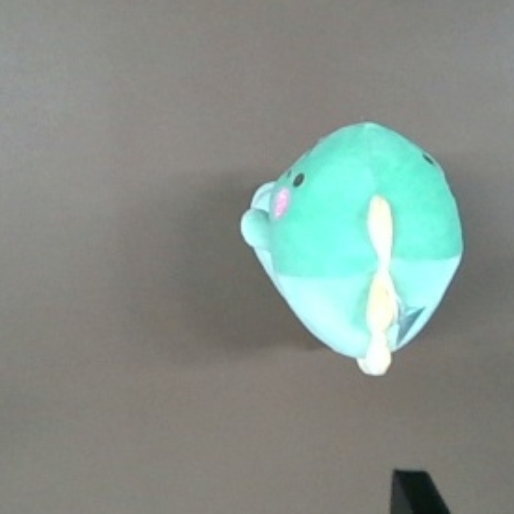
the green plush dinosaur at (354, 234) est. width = 10.5 centimeters
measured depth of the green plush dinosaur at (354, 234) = 36.3 centimeters
